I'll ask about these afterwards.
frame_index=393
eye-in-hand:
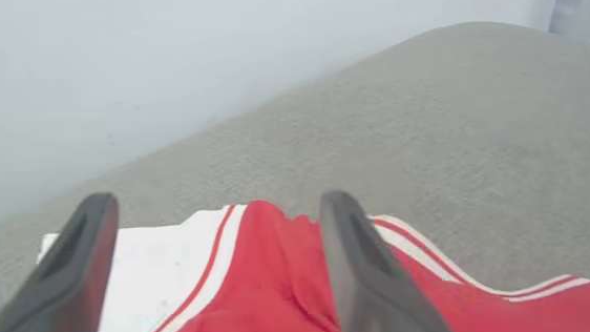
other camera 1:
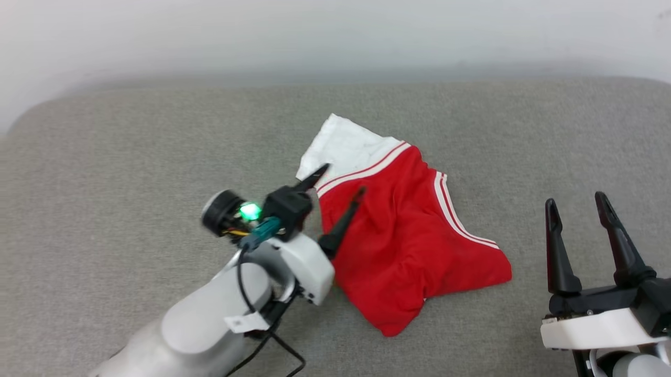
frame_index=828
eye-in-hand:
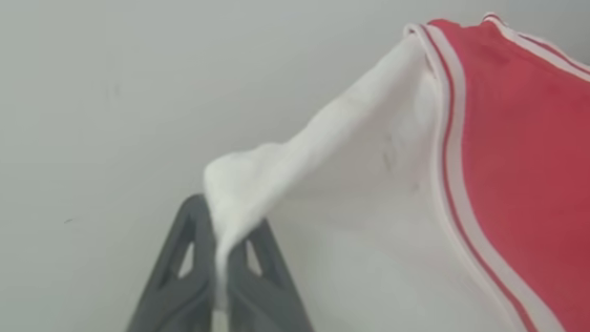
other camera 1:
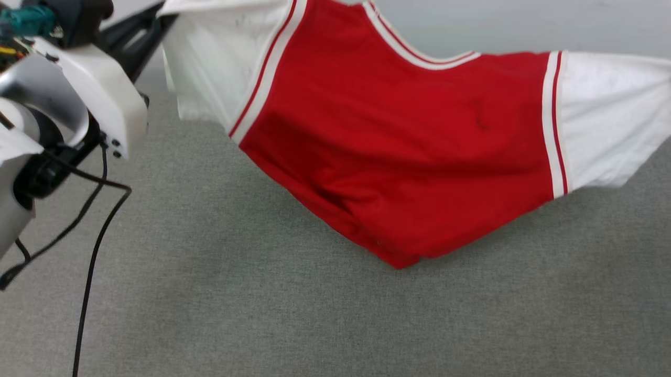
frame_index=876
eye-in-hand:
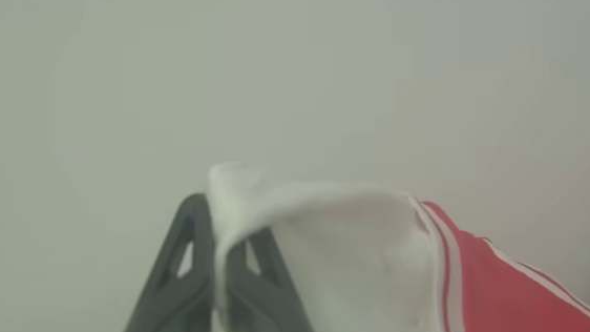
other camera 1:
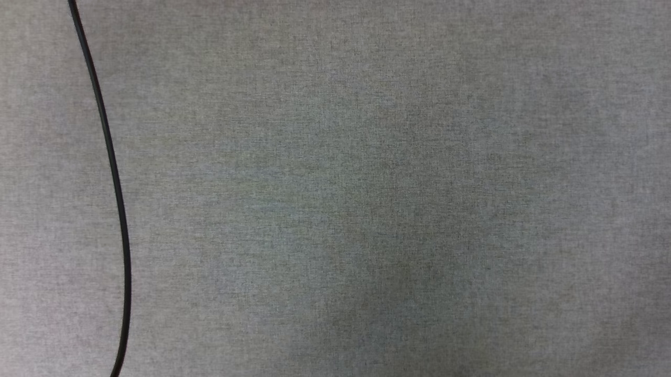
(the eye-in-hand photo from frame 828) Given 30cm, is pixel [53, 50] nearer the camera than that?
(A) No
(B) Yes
A
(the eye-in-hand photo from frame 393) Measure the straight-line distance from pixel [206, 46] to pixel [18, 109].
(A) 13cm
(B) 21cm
B
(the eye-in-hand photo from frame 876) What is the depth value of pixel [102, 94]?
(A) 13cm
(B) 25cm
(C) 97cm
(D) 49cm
B
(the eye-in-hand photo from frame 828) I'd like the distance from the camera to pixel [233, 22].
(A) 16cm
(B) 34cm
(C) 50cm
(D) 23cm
C
